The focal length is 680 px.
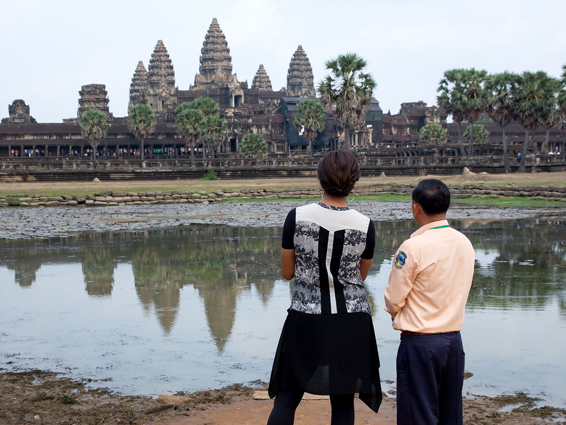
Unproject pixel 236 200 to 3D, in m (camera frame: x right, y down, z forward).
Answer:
(-2.30, -0.59, 33.49)

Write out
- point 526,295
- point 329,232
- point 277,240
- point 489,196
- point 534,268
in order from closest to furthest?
point 329,232
point 526,295
point 534,268
point 277,240
point 489,196

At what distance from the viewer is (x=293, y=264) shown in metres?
3.45

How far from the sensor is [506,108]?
5125 cm

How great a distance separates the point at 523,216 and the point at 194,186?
21.0 meters

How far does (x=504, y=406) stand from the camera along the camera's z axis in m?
5.10

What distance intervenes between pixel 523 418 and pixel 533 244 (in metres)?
11.3

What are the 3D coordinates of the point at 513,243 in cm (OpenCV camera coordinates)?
(508, 70, 1552)

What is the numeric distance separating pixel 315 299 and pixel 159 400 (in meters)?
2.34

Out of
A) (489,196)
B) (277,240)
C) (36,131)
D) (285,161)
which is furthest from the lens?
(36,131)

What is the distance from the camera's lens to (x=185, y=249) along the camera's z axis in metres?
14.8

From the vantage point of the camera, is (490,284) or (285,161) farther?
(285,161)

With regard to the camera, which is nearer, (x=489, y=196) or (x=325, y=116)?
(x=489, y=196)

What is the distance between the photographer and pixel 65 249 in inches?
579

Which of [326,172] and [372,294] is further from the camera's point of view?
[372,294]

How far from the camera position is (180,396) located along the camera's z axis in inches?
205

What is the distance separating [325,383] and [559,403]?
8.96 ft

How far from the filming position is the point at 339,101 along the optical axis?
49.7 m

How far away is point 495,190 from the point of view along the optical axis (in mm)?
33656

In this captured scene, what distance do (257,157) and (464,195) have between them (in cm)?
2912

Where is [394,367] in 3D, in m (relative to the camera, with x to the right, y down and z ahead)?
(1.01, 1.41, 6.22)

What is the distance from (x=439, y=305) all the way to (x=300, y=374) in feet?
2.46

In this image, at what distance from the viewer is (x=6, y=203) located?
2977cm
